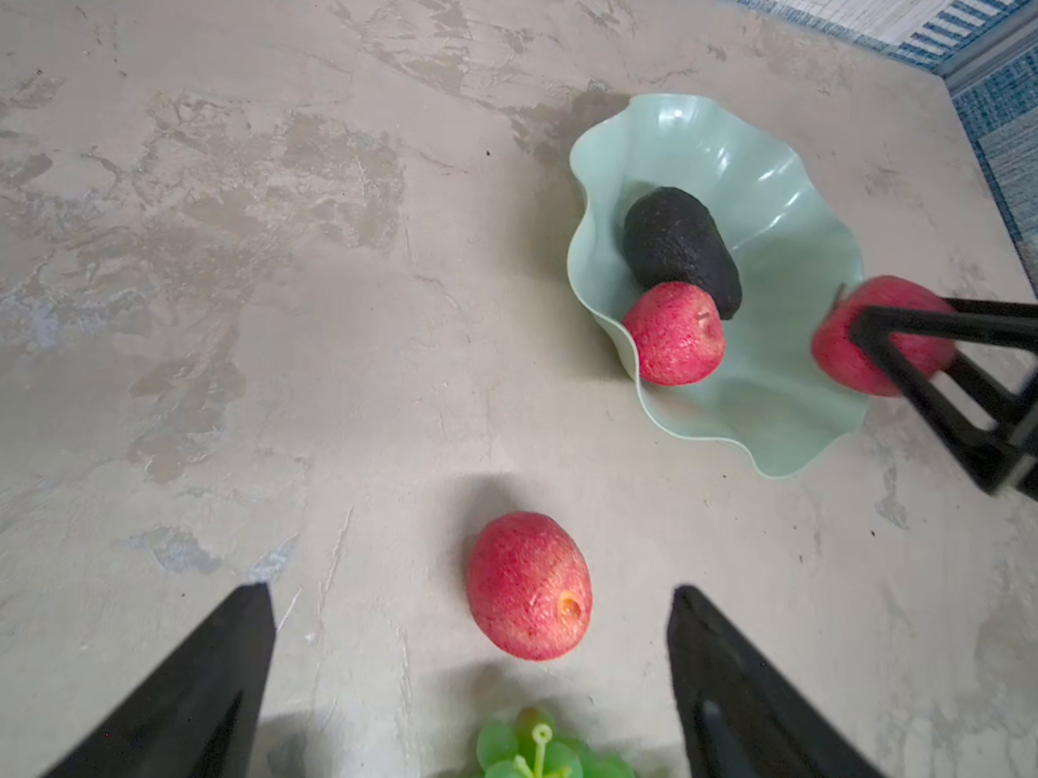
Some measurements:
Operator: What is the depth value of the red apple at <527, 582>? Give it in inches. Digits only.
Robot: 8.6
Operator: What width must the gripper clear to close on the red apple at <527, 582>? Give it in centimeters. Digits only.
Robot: 5.4
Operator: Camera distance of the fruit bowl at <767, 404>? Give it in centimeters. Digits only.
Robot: 32.3
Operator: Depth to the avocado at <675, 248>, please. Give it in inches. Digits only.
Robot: 12.4
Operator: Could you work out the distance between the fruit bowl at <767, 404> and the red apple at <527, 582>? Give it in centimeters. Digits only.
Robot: 20.2
